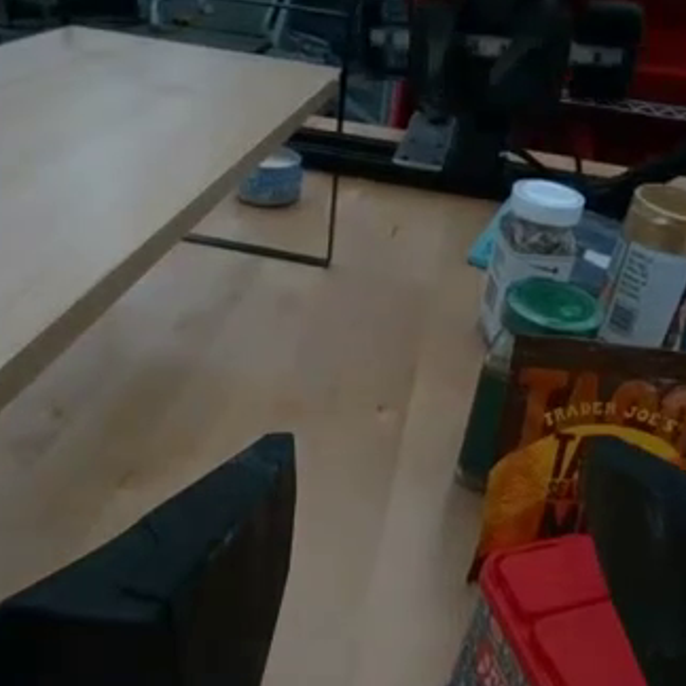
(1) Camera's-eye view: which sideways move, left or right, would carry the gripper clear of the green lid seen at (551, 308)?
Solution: left
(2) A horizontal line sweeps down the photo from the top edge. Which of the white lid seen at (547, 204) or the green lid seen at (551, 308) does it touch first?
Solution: the white lid
